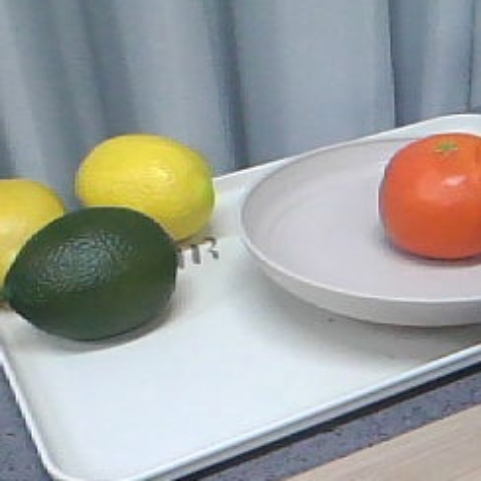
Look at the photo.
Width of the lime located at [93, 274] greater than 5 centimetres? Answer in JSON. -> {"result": true}
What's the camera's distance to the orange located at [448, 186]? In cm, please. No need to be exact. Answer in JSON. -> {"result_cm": 50}
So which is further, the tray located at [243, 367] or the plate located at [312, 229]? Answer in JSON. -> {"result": "plate"}
